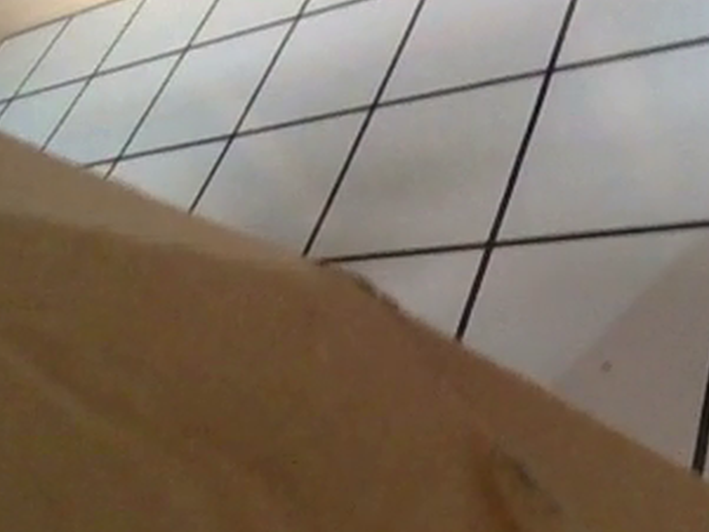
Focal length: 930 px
deeper object, pixel (458, 220) vs pixel (507, 351)	pixel (458, 220)
greater camera distance (pixel (27, 71), pixel (566, 382))	pixel (27, 71)
camera range to pixel (648, 413)	28 cm
sensor-to-pixel (220, 198) distance	51 cm
